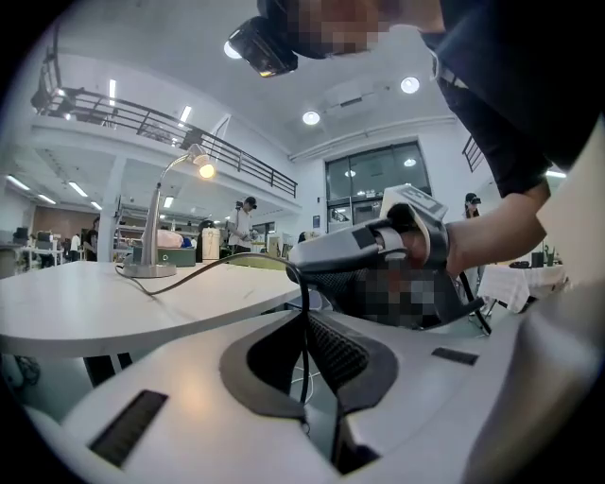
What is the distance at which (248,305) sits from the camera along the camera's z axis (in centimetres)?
15.8

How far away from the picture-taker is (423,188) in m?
3.357

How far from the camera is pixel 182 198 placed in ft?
10.997

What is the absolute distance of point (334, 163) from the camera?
495.8cm

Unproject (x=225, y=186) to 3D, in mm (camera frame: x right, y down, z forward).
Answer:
(-1790, -1259, 2961)

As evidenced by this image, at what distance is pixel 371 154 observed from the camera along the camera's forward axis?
422.0 cm

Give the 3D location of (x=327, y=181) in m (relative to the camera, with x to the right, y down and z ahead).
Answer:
(0.921, -2.194, 5.039)

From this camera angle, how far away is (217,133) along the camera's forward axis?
3.362 metres

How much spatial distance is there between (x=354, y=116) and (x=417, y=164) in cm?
245.5

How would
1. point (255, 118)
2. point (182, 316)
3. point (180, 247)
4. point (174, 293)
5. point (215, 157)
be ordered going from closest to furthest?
1. point (182, 316)
2. point (174, 293)
3. point (180, 247)
4. point (215, 157)
5. point (255, 118)

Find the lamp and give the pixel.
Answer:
(149, 267)

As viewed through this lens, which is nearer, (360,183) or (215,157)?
(215,157)

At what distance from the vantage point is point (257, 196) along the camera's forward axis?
3.699 metres

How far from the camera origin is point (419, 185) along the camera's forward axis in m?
3.424

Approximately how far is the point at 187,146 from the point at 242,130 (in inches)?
71.11

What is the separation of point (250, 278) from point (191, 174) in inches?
125.72

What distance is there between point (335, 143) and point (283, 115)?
198.5cm

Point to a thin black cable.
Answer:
(305, 293)

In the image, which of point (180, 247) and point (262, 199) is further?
point (262, 199)

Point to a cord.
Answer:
(195,273)
